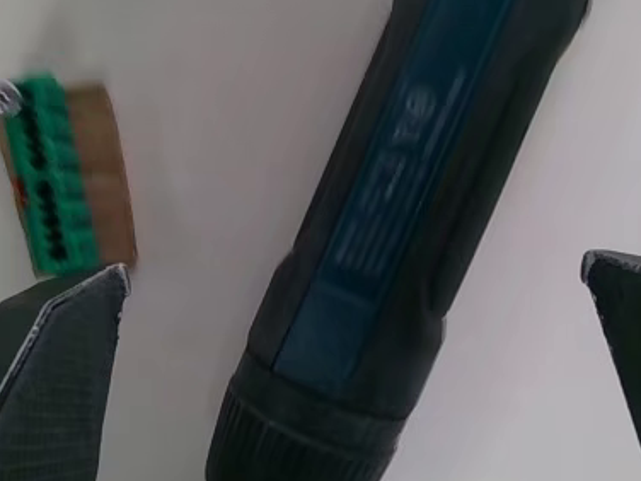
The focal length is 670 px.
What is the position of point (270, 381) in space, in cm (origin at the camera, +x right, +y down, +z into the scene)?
(-1.0, 2.8, 13.4)

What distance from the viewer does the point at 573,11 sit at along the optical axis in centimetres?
13.4

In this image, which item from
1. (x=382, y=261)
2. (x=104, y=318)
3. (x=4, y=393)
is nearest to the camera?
(x=4, y=393)

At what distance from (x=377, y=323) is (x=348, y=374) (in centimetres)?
1.2

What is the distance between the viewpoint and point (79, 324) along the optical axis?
83 mm

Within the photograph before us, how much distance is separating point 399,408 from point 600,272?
0.179 ft

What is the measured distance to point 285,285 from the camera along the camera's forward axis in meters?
0.138

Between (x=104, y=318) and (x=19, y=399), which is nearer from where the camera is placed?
(x=19, y=399)

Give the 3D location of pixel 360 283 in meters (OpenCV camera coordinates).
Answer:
(0.008, 0.009, 0.131)

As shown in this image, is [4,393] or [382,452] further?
[382,452]

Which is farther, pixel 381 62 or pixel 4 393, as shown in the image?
pixel 381 62

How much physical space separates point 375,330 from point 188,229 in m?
0.057

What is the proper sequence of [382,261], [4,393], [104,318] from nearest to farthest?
1. [4,393]
2. [104,318]
3. [382,261]

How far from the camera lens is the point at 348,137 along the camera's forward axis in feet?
0.452

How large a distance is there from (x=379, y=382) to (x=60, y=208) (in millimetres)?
78

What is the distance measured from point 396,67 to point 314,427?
73mm

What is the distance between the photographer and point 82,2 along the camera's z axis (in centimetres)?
16.1

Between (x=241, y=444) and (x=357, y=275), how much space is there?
42 mm

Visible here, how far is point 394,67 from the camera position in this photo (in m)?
0.133

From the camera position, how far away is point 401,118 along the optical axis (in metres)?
0.131

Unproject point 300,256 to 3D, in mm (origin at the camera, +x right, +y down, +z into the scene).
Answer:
(-4, 3, 137)

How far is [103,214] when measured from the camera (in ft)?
0.501

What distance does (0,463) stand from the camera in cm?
6.3
